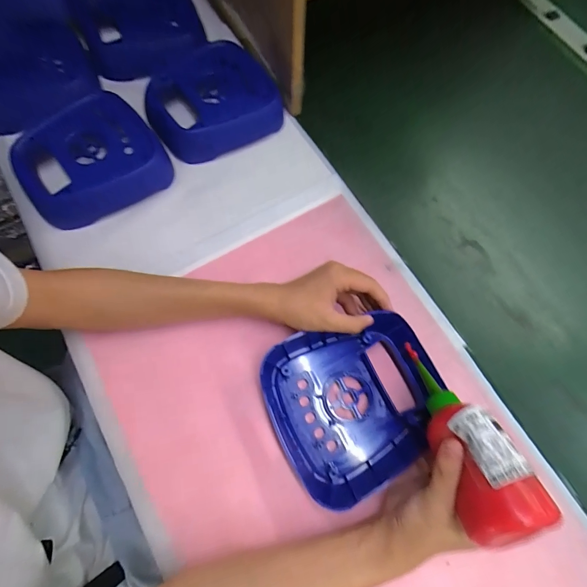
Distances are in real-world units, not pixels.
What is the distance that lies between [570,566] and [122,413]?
49.7 centimetres

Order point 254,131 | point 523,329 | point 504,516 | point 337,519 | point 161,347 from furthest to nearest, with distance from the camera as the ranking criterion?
point 254,131 → point 523,329 → point 161,347 → point 337,519 → point 504,516

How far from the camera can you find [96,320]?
337 mm

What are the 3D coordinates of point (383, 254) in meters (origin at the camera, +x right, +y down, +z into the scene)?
(0.117, -0.050, 0.417)

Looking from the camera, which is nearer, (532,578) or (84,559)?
(532,578)

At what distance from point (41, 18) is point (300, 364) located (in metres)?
0.55

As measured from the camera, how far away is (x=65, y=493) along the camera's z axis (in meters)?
0.39

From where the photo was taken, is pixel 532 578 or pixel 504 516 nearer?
pixel 504 516

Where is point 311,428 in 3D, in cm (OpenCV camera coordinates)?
(1.9, 14.8, 35.1)

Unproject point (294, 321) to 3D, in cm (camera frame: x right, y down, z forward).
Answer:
(0.1, 3.1, 34.4)

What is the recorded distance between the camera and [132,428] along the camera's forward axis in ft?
1.18

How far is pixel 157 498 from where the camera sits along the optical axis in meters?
0.34

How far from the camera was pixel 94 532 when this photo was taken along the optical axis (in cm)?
39.7

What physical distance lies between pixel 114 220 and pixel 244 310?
215 mm

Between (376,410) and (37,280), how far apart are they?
0.37 metres

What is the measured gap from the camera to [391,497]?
321 millimetres

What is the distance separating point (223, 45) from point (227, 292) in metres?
0.40

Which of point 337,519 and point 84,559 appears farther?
point 84,559

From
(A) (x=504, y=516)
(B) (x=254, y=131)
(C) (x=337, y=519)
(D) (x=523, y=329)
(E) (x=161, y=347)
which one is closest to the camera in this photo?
(A) (x=504, y=516)

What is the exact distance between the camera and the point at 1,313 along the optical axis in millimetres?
266

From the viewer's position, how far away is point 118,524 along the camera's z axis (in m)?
0.40

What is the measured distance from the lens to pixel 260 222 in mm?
436

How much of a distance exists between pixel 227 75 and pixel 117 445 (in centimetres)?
52.9
